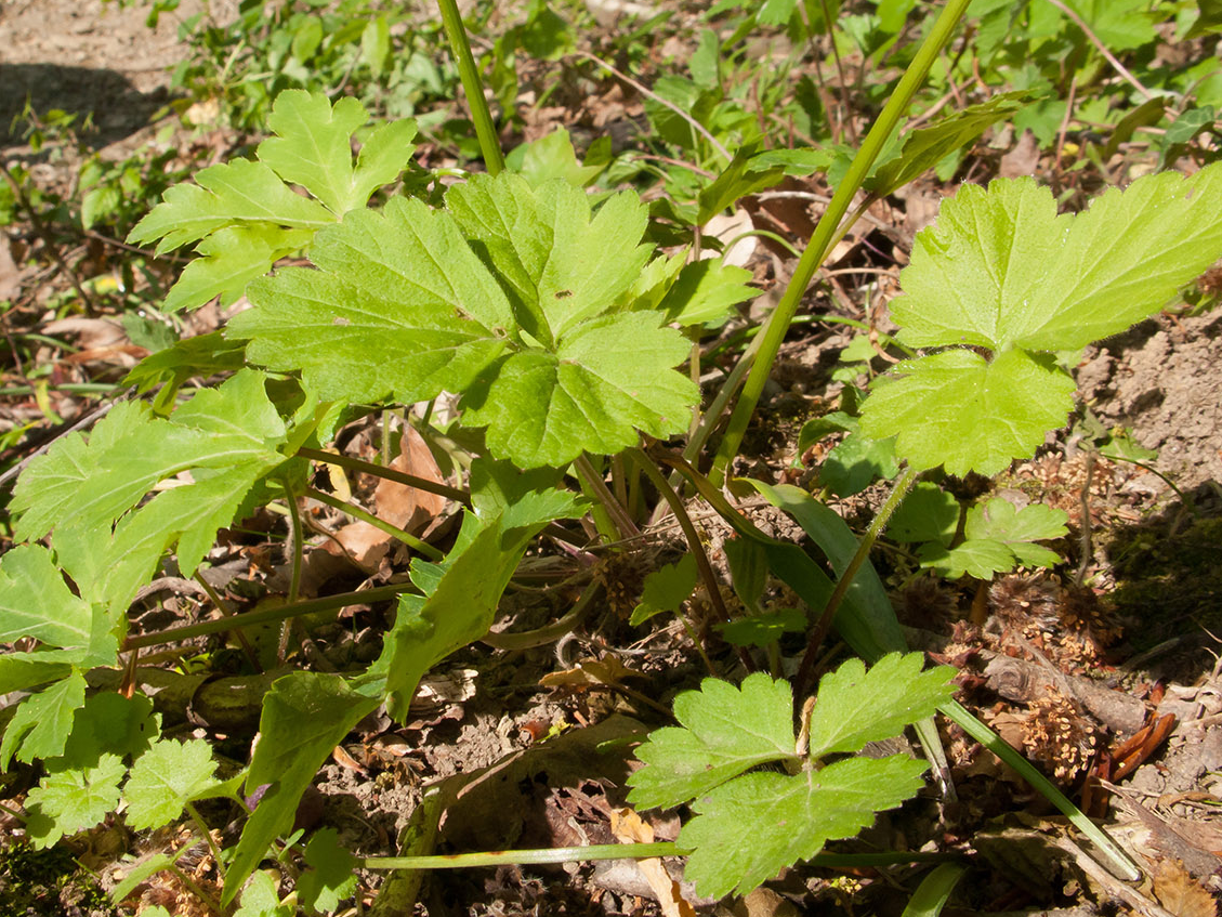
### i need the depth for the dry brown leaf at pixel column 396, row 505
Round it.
approximately 14 inches

